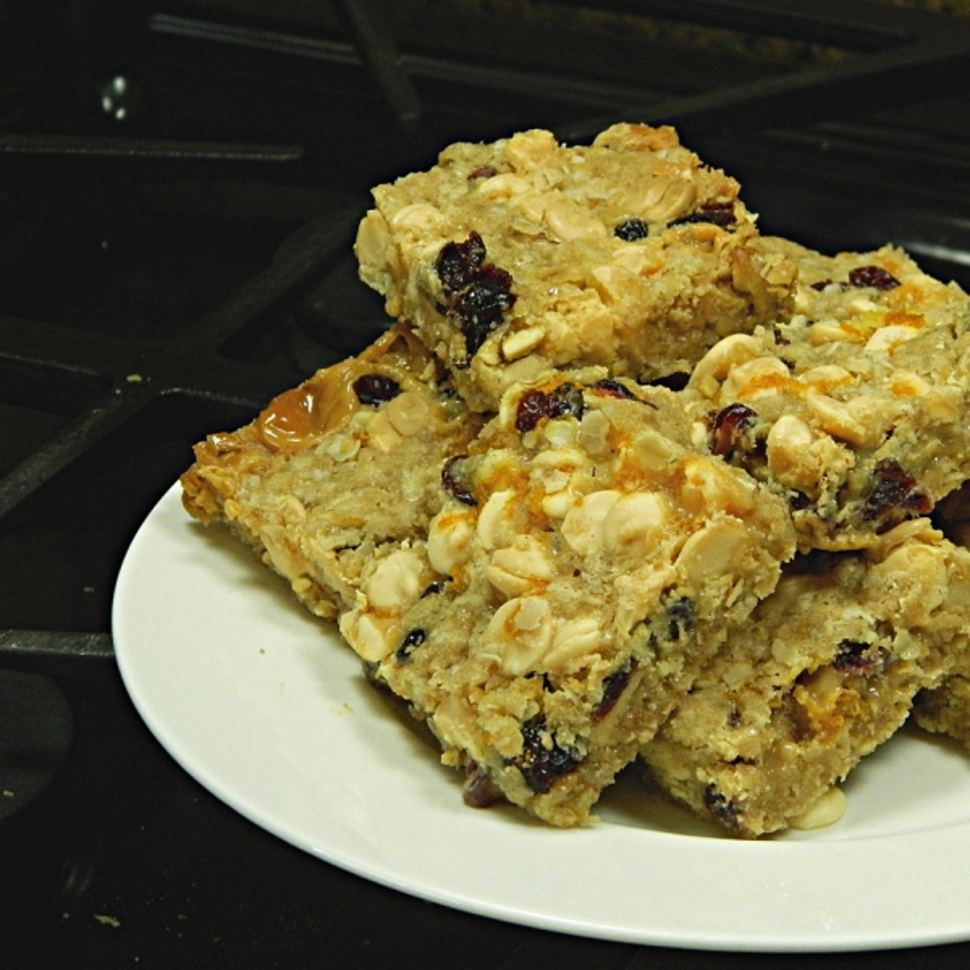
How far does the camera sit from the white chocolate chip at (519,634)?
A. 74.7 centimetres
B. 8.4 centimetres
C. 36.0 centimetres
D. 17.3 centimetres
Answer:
C
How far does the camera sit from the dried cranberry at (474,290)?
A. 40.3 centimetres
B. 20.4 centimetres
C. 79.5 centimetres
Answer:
A
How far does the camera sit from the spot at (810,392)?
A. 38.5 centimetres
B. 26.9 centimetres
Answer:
A
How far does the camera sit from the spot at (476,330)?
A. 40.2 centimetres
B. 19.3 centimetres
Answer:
A
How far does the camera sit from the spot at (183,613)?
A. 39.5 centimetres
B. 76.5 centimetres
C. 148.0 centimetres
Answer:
A
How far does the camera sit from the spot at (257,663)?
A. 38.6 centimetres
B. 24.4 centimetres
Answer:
A
